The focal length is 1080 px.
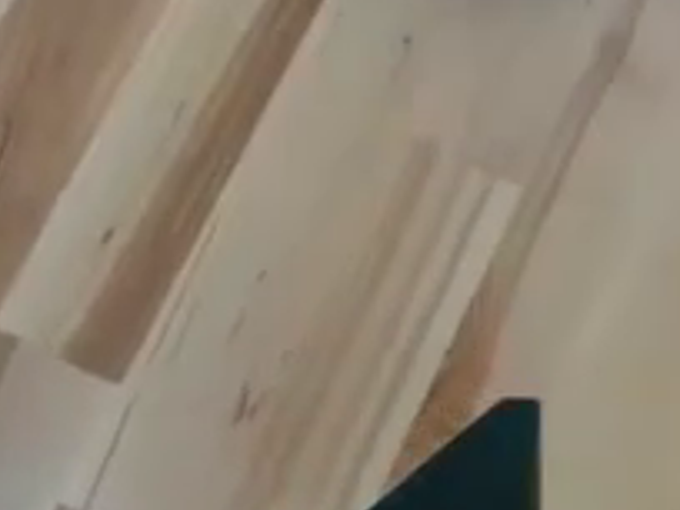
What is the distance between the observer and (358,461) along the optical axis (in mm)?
352

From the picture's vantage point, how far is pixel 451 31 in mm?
366

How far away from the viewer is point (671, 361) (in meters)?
0.346

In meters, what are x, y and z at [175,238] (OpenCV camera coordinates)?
(-0.050, -0.005, 0.365)

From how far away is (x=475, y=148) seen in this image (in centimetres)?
36.0

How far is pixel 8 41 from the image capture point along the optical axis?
1.239 ft

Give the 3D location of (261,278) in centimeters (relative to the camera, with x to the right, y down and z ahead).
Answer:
(-2.3, 0.8, 36.1)

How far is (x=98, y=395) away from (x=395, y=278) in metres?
0.099

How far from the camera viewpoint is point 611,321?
349 millimetres

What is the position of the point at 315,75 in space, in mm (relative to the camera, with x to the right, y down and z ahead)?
(-7, -59, 368)

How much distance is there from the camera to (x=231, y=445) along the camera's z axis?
1.167 feet

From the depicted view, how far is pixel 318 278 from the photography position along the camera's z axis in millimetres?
360

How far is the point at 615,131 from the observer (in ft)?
1.171

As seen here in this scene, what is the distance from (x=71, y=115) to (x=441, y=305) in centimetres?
13.3
